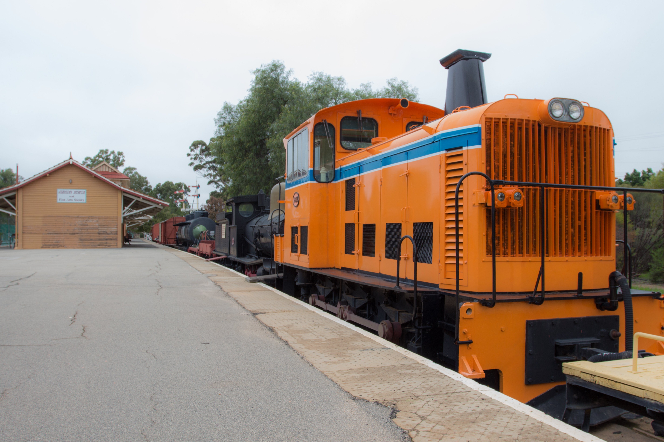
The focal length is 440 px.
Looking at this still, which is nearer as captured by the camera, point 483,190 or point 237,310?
point 483,190

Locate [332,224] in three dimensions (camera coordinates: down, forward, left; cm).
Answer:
(6, 696, -1)

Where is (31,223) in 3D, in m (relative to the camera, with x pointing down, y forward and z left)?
(0.16, 28.69, 19.95)

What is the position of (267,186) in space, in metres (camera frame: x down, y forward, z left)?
(-2.04, 25.51, 3.79)

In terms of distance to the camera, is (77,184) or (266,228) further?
(77,184)

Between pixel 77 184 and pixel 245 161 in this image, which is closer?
pixel 245 161

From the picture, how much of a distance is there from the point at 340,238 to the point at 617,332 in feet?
12.4

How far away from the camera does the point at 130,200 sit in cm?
3735

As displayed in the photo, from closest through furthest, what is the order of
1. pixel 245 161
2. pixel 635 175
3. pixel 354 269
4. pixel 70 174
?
pixel 354 269, pixel 245 161, pixel 70 174, pixel 635 175

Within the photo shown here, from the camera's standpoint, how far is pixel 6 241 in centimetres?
4044

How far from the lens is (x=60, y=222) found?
2938 centimetres

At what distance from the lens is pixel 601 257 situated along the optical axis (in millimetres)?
4469

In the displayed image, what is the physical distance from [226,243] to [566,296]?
1426 centimetres

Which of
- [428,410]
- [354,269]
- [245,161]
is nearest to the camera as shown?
[428,410]

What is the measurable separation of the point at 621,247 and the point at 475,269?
19.5m

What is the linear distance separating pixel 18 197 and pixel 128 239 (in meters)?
14.5

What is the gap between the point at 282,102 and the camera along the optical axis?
25310mm

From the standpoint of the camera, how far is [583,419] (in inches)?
143

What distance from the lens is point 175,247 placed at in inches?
1436

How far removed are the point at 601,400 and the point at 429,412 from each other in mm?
1336

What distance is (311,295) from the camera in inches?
304

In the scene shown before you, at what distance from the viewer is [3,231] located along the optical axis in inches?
1582

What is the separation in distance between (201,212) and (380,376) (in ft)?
87.7
